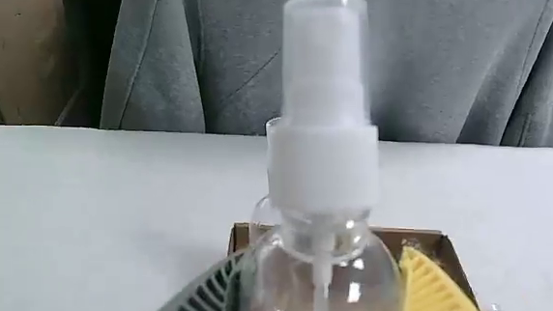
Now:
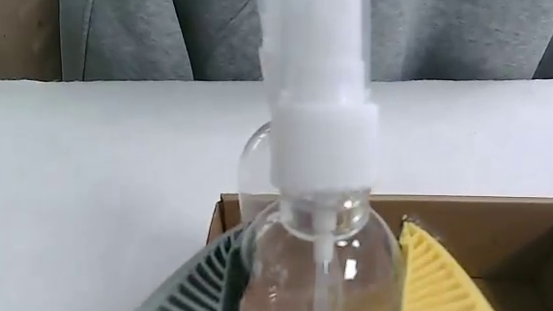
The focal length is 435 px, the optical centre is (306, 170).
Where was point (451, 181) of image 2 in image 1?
[387, 217]
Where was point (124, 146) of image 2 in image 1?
[160, 183]
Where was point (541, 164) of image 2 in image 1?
[450, 208]
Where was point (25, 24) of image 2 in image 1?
[38, 53]
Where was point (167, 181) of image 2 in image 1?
[193, 209]
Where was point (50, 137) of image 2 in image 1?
[106, 174]
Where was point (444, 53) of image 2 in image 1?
[393, 121]
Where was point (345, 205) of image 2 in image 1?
moved
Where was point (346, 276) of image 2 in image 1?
moved
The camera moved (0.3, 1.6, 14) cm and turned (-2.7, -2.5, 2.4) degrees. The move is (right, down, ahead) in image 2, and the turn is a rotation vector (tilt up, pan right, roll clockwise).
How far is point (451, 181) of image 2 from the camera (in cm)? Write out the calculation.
In image 1: (387, 217)
Lens distortion: small
Corrected for the turn = (387, 217) rotated by (2.7, 2.5, -2.4) degrees = (408, 193)
Parallax in x = 408 - 451 = -43 px
Pixels from centre = 408 - 306 = 102 px
Depth = (focal length × move right - pixels from centre × move ahead) / parallax = (435 × 0.3 - 102 × 14) / (-43) = (130.5 - 1428) / (-43) = -1297.5 / (-43) = 30.2 cm
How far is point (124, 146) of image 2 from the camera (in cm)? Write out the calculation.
In image 1: (160, 183)
Lens distortion: small
Corrected for the turn = (160, 183) rotated by (2.7, 2.5, -2.4) degrees = (181, 168)
Parallax in x = 181 - 124 = 57 px
Pixels from centre = 181 - 306 = -125 px
Depth = (focal length × move right - pixels from centre × move ahead) / parallax = (435 × 0.3 - (-125) × 14) / 57 = (130.5 - (-1750)) / 57 = 1880.5 / 57 = 33.0 cm
